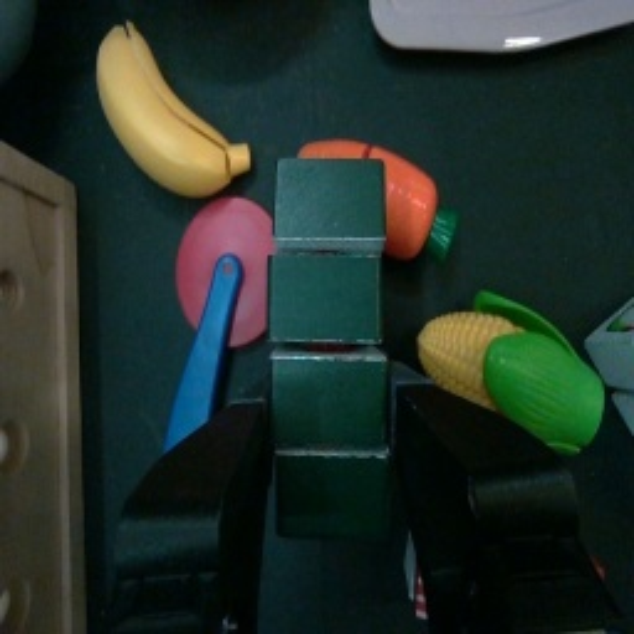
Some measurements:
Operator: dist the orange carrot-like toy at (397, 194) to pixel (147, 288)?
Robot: 13.7 cm
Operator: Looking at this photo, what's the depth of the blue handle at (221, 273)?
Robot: 19.3 cm
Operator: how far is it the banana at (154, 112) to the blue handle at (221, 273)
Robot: 6.8 cm
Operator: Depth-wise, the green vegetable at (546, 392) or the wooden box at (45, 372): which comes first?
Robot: The green vegetable
